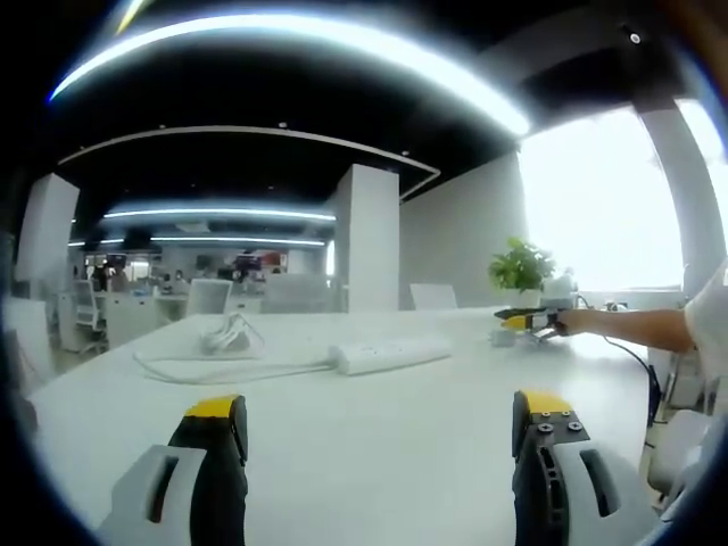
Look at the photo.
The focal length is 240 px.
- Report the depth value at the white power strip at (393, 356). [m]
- Maybe 0.346 metres.
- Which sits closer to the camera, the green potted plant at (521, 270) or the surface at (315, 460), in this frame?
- Closer: the surface at (315, 460)
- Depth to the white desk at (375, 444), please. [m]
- The depth is 0.155 metres.
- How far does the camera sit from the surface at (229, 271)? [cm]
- Estimated at 451.0 centimetres.
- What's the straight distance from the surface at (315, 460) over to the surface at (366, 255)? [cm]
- Straight line: 304.0 centimetres.
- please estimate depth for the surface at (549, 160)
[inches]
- Roughly 71.8 inches from the viewpoint.
